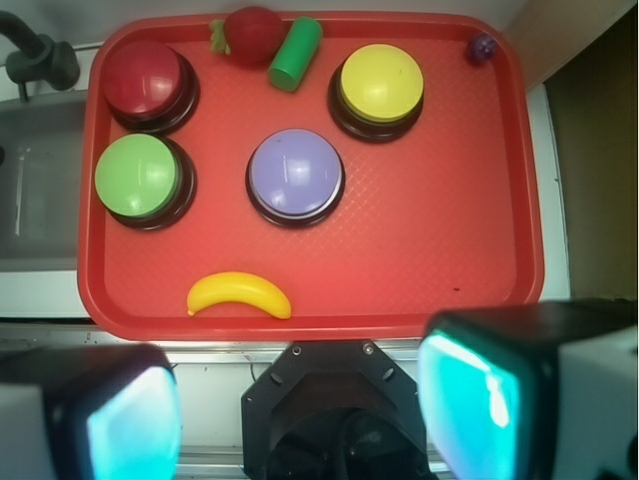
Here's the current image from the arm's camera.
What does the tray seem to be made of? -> Textured plastic
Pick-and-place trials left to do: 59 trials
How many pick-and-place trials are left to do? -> 59 trials
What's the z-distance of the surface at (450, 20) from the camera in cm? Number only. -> 30.4
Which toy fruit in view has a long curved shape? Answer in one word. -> Banana
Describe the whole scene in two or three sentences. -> A red tray holds four round push buttons with dark bases, in red, green, yellow and purple, along with a toy banana, a green cylinder, a red fruit or vegetable toy and a small purple ball-like object. Part of a grey sink with a dark tap shows at the left. Two gripper fingers with glowing blue-green faces reach in from the bottom of the picture.
